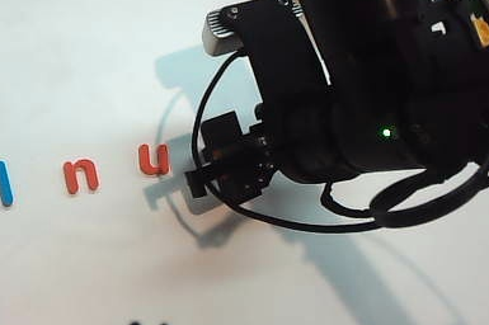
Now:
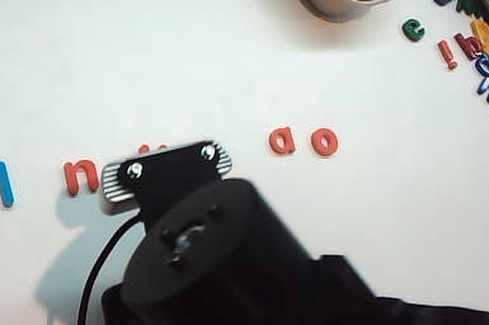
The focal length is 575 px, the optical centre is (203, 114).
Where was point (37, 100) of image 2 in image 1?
[37, 100]
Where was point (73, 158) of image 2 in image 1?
[72, 157]
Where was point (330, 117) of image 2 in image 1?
hidden
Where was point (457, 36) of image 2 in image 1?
hidden
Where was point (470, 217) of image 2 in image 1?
[471, 217]
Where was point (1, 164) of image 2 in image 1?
[1, 163]
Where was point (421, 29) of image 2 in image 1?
hidden
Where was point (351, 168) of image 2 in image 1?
hidden
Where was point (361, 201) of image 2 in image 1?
[361, 201]
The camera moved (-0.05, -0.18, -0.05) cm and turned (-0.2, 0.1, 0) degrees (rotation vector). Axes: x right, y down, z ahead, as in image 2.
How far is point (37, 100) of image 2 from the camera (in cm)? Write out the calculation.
Match in image 1: (37, 100)
Lens distortion: small
With the camera's turn undone = (37, 100) rotated by (0.2, -0.1, 0) degrees = (36, 98)
Parallax in y = 98 - 100 = -2 px, too small to triangulate
Depth ≈ 43.2 cm
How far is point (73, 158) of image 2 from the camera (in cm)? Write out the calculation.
Match in image 1: (72, 157)
Lens distortion: small
With the camera's turn undone = (72, 157) rotated by (0.2, -0.1, 0) degrees = (71, 155)
Parallax in y = 155 - 158 = -3 px, too small to triangulate
Depth ≈ 42.5 cm
